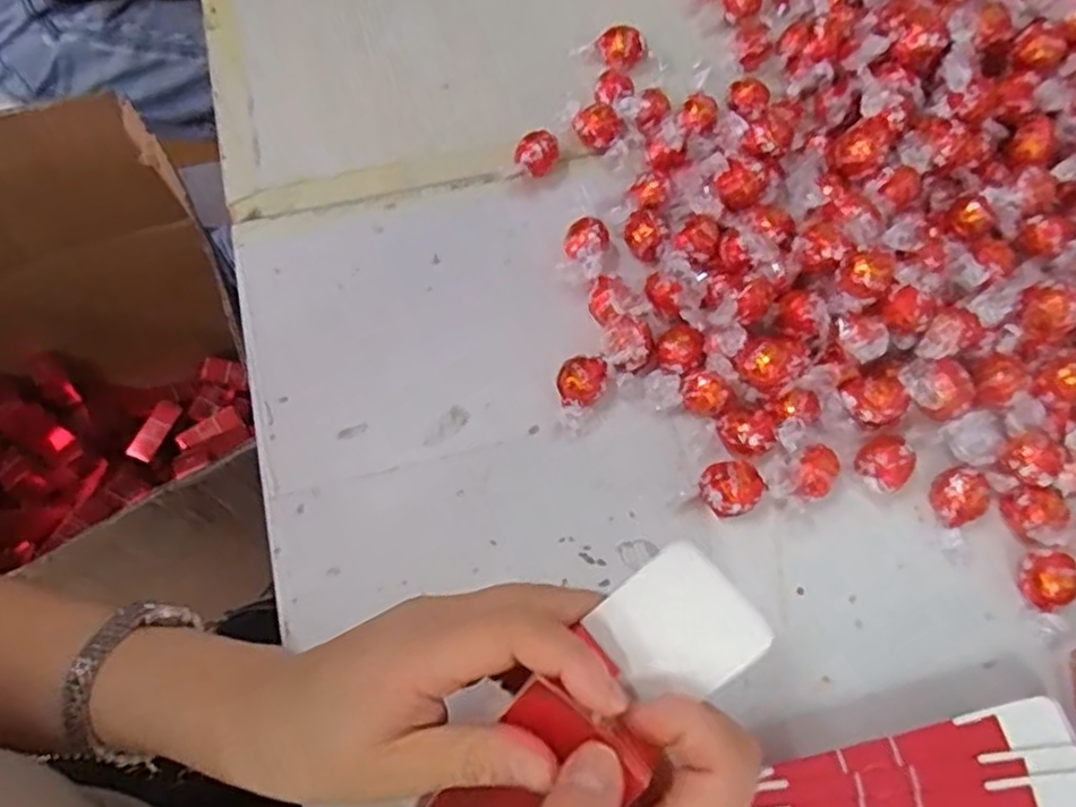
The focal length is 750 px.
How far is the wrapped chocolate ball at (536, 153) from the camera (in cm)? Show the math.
Edge pixels: (536, 129), (536, 178)
True size ~ 3.2 cm
Apparent size = 178 - 129 = 49 px
Distance = focal length * true size / apparent size = 750 * 3.2 / 49 = 49.0 cm
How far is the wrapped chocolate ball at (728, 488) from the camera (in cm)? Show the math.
Edge pixels: (698, 487), (766, 487)
True size ~ 3.7 cm
Apparent size = 766 - 698 = 68 px
Distance = focal length * true size / apparent size = 750 * 3.7 / 68 = 40.8 cm
